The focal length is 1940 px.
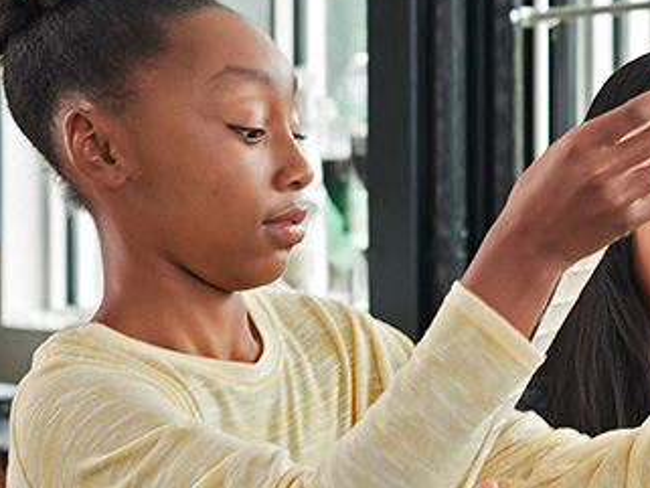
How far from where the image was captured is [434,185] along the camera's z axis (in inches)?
73.4

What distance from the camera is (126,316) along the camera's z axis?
89 cm

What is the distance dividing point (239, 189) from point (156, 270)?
0.05 m

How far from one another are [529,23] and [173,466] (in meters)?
1.14

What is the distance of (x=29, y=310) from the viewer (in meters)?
3.21

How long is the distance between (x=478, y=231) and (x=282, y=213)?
1.03 metres

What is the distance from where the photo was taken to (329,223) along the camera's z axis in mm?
2339

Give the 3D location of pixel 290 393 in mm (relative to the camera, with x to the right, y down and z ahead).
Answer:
(-12, 68, 913)

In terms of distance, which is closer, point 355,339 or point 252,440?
point 252,440

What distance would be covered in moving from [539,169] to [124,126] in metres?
0.23

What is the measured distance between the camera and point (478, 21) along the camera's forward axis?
1883 mm

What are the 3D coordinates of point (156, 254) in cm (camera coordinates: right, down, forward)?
(-7, 0, 88)

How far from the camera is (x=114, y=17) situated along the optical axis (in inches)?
35.1

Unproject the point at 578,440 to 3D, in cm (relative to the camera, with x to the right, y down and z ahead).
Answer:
(12, 10, 96)

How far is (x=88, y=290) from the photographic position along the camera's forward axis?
126 inches

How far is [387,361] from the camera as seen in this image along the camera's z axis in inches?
38.4

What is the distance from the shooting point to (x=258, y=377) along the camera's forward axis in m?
0.89

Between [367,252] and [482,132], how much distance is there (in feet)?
0.58

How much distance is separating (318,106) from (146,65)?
5.26ft
